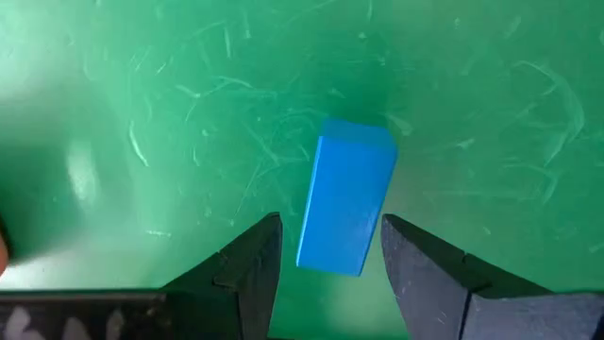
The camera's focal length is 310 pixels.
**Distance from the jaw tips to the blue block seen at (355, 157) along the approach axis?**
0.6 centimetres

**How far left or right of the fingertips is the blue block?**
right 0.8 centimetres

**Looking through the wrist camera, do I go up or down to face the blue block head-on?**
up

